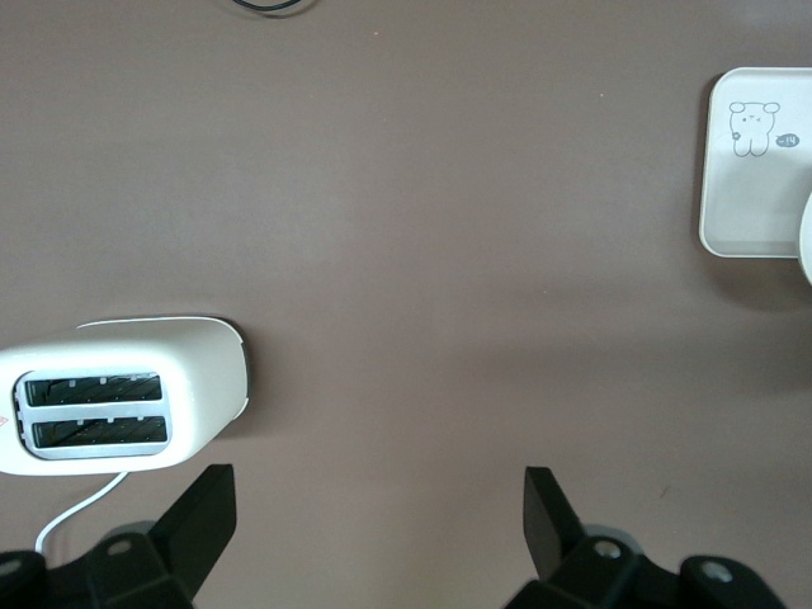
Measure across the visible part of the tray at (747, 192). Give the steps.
True size ~ 22.3 cm
Edges: (753, 256), (760, 67)
Size in pixels = sqrt((760 - 753)**2 + (256 - 67)**2) = 189 px
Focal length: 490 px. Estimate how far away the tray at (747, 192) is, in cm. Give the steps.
Distance from the camera = focal length * true size / size in pixels = 490 * 22.3 / 189 = 57.8 cm
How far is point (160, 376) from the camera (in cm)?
46.9
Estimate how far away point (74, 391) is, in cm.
50.4
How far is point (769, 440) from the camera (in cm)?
64.0
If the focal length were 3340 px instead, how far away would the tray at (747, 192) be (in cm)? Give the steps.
Distance from the camera = focal length * true size / size in pixels = 3340 * 22.3 / 189 = 394.1 cm
